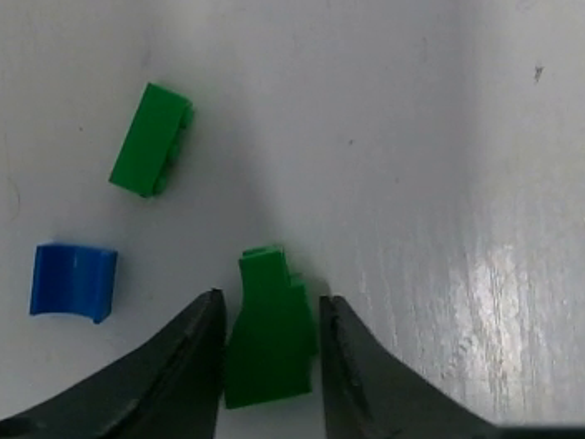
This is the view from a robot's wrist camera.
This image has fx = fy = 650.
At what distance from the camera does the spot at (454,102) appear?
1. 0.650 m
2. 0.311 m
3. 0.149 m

3

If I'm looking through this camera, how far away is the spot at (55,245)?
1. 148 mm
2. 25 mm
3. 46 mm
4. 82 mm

1

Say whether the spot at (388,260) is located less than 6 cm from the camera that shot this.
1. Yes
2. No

2

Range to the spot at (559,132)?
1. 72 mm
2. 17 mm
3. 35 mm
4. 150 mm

4

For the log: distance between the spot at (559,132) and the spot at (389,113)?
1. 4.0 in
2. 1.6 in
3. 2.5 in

2

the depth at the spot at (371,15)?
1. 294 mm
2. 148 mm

2

